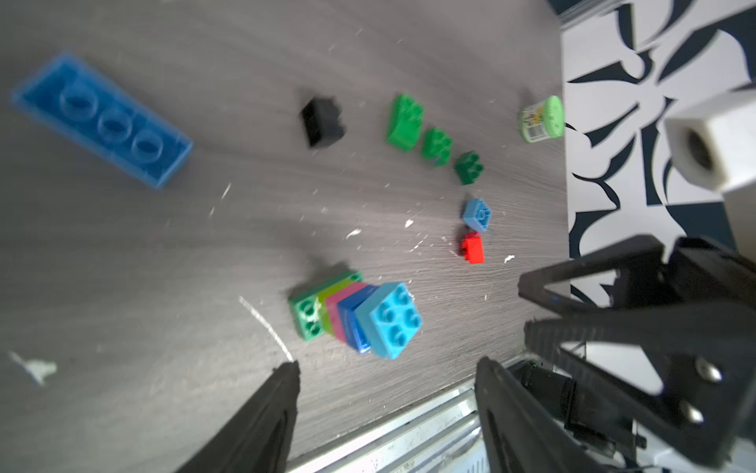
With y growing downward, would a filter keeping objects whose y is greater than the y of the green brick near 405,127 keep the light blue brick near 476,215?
yes
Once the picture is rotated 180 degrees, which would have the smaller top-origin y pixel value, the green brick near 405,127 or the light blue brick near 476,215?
the light blue brick
